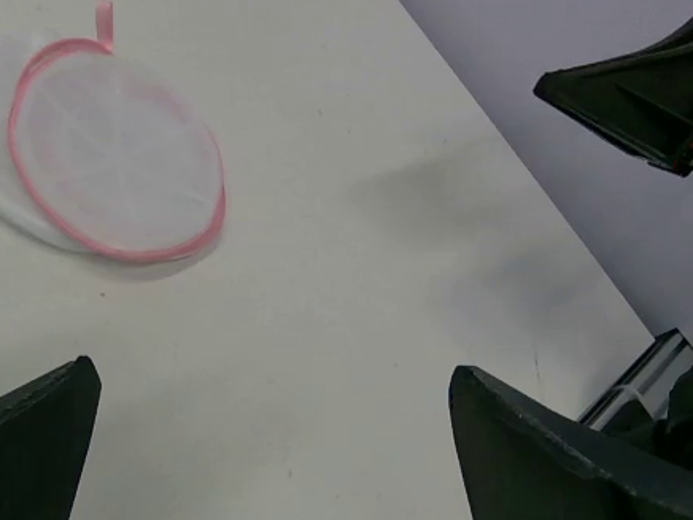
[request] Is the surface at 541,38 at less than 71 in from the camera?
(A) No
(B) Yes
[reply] (B)
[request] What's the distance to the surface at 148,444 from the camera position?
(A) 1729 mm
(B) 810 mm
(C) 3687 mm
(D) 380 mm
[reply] (D)
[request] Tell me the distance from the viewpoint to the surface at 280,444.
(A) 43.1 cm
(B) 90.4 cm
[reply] (A)
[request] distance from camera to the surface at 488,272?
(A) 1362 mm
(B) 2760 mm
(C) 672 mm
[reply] (C)
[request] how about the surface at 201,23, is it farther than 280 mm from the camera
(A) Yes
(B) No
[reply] (A)
